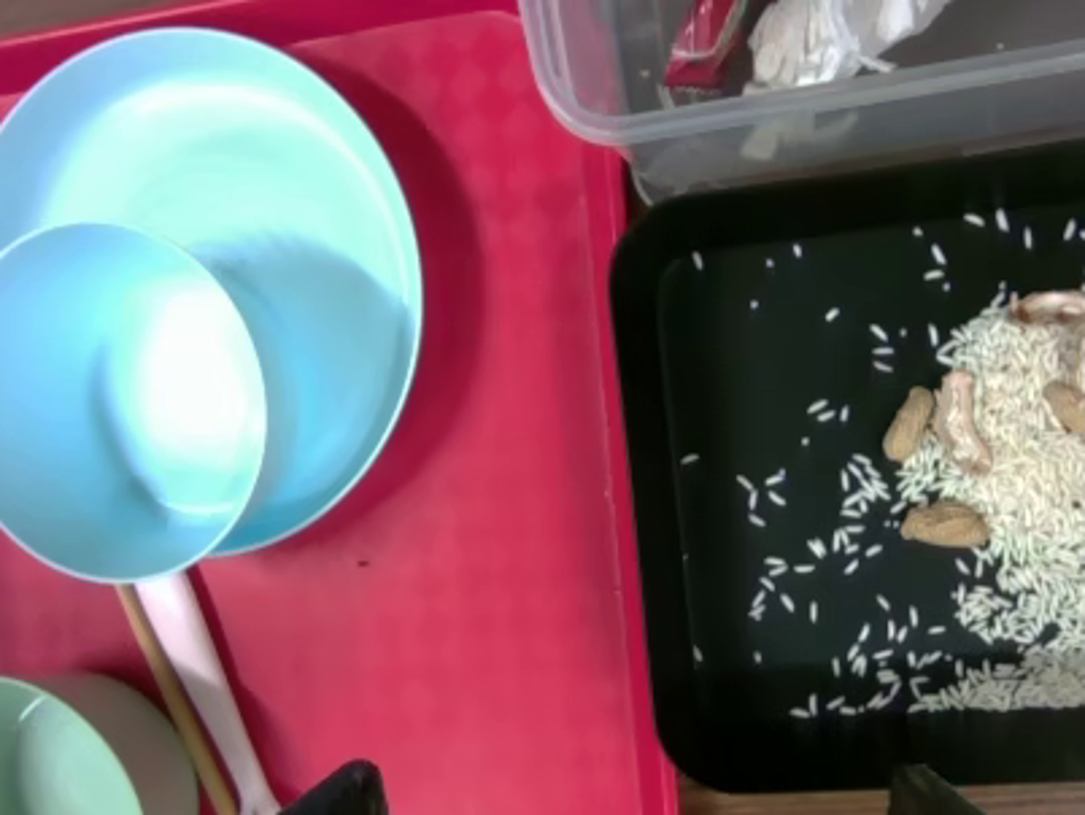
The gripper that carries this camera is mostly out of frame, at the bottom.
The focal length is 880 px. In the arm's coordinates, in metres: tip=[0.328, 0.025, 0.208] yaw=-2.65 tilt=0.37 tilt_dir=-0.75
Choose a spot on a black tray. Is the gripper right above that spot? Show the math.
Black tray: at (673, 541)
Where the gripper would land: (713, 536)
Gap right in the picture ≈ -0.014 m
Gap up in the picture ≈ -0.001 m
Picture right, in the arm's axes = (cos(yaw), sin(yaw)) = (cos(-2.65), sin(-2.65)) = (-0.882, -0.472)
Picture up, in the arm's axes = (-sin(yaw), cos(yaw)) = (0.472, -0.882)
Move = gap right × picture right + gap up × picture up = -0.014 × (-0.882, -0.472) + (-0.001) × (0.472, -0.882) = (0.012, 0.007) m
Goal = tip + move = (0.328, 0.025) + (0.012, 0.007) = (0.340, 0.032) m
Length of the move = √(0.012² + 0.007²) = 0.014 m
Lined up (within 0.02 m)? 0.014 < 0.02, so yes
